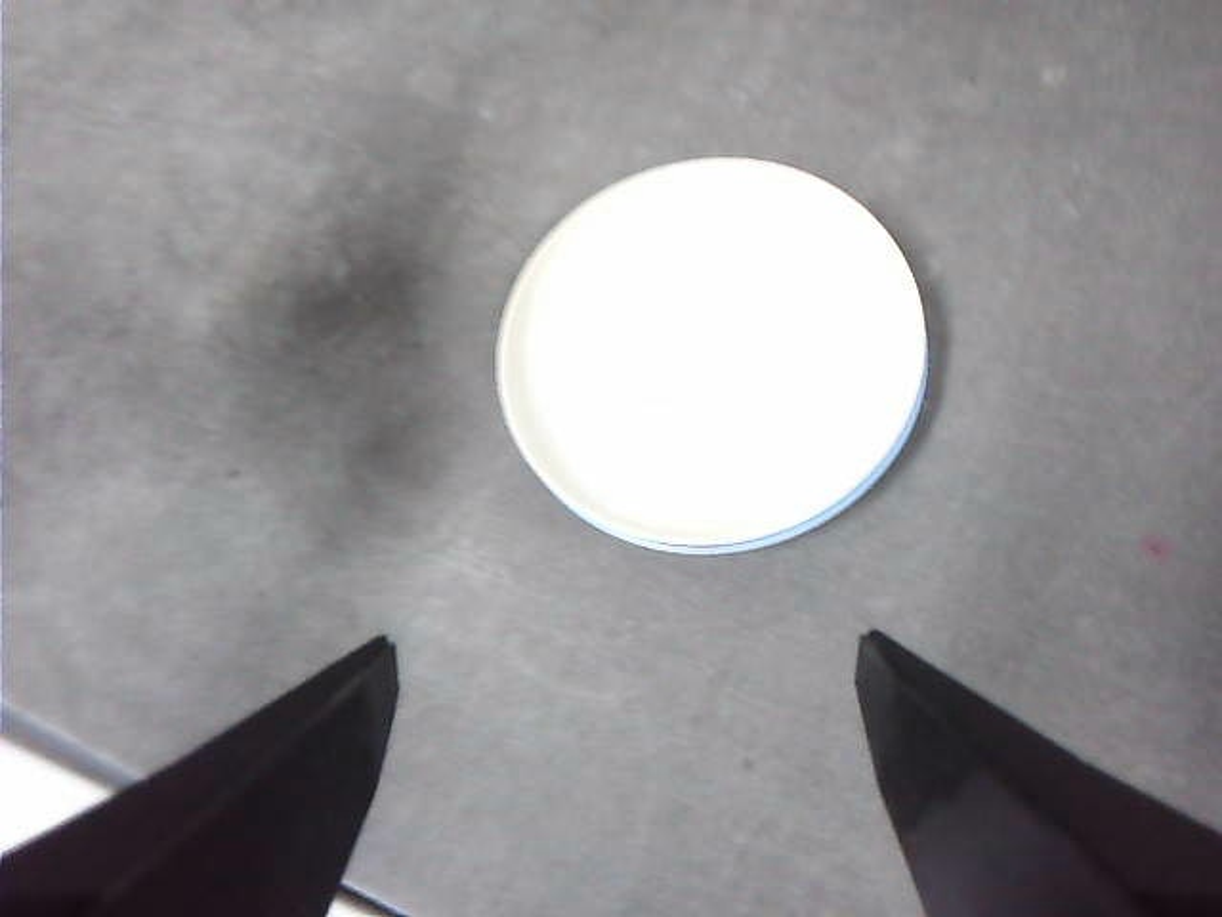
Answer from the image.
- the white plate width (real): 20.9 cm
